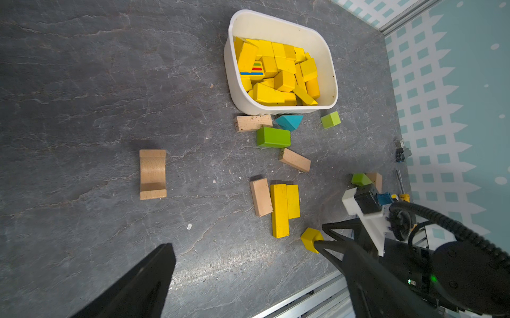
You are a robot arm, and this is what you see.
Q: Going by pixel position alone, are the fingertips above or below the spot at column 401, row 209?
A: Below.
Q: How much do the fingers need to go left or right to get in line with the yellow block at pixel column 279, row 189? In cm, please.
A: 4 cm right.
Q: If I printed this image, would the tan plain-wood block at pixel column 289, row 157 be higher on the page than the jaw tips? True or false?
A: True.
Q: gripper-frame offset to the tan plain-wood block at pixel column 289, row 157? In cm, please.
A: 7 cm right, then 8 cm down, then 26 cm forward.
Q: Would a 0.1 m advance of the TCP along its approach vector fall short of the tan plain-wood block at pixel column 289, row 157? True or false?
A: True.
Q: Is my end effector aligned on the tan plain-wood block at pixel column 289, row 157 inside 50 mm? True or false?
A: False.
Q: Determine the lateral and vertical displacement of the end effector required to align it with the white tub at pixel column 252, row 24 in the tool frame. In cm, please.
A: 1 cm left, then 14 cm up.
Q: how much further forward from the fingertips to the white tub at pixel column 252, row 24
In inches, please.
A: 13 in.
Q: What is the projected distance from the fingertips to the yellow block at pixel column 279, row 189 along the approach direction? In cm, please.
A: 21 cm.
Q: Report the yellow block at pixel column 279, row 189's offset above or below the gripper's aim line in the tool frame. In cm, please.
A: 12 cm down.
